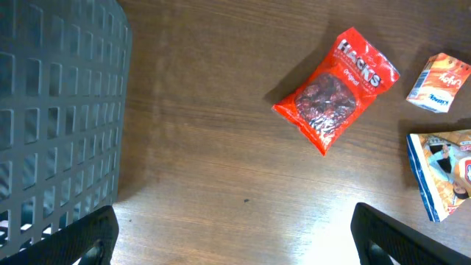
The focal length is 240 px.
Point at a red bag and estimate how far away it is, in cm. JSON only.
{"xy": [355, 74], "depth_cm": 35.1}
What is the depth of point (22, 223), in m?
0.19
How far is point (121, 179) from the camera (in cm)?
40.6
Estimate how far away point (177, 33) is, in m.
0.37
